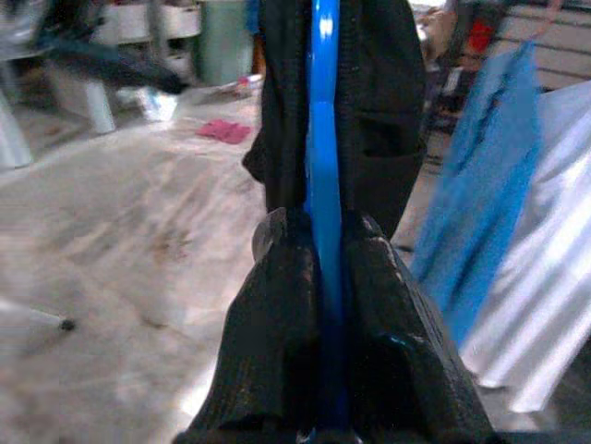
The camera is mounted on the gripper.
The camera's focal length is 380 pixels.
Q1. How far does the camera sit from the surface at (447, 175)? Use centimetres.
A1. 80.2 centimetres

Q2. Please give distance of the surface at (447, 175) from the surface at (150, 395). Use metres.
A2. 0.846 metres

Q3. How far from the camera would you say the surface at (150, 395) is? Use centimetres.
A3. 86.8 centimetres

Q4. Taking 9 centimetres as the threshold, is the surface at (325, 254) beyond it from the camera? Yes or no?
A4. no

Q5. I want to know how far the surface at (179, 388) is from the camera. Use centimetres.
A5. 88.7 centimetres

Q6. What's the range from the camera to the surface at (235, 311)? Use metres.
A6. 0.066 metres

